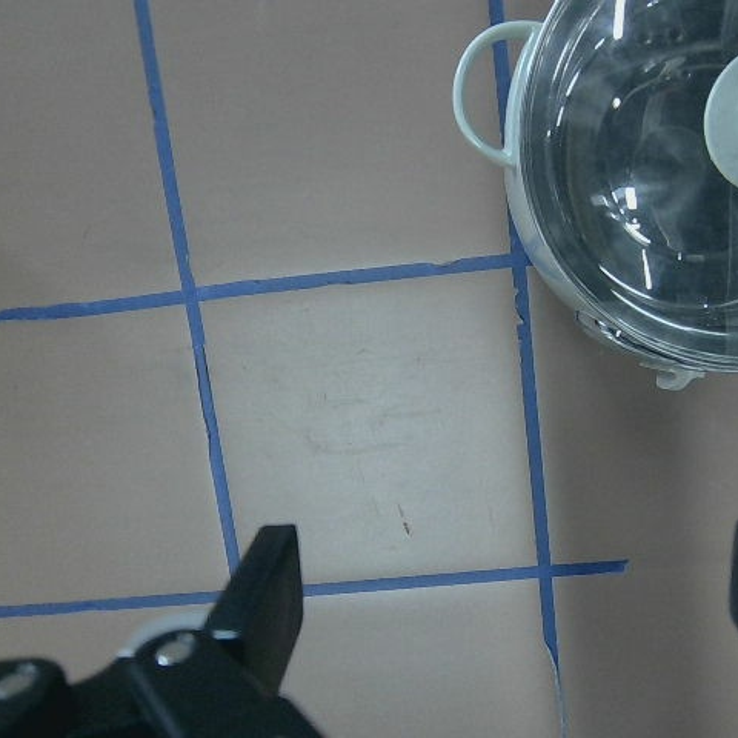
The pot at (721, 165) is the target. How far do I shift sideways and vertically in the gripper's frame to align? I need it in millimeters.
Go 103 millimeters right and 93 millimeters up.
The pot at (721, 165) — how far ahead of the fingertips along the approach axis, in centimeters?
19.7 centimeters.
